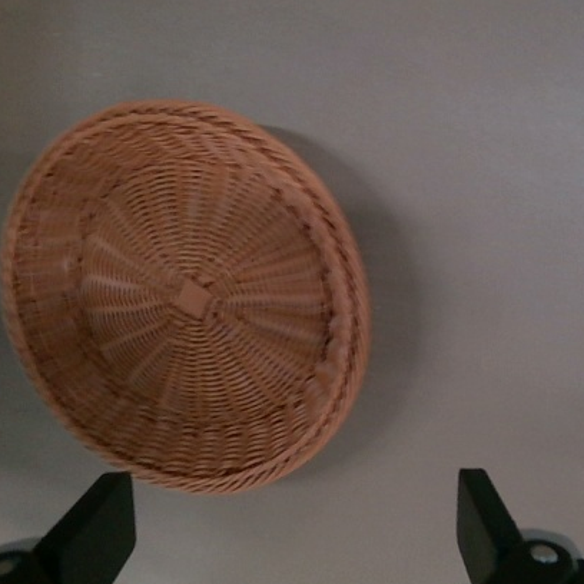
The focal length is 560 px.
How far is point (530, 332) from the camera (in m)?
0.411
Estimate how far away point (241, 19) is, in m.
0.402
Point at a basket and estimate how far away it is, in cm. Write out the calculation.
Location: (182, 278)
Endpoints: (44, 153), (329, 438)
Apparent span = √((329 - 44)² + (438 - 153)²) = 403 px
Actual span ≈ 28.9 cm
Depth = focal length · actual span / apparent span = 560 · 28.9 / 403 = 40.2 cm
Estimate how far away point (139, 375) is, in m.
0.466
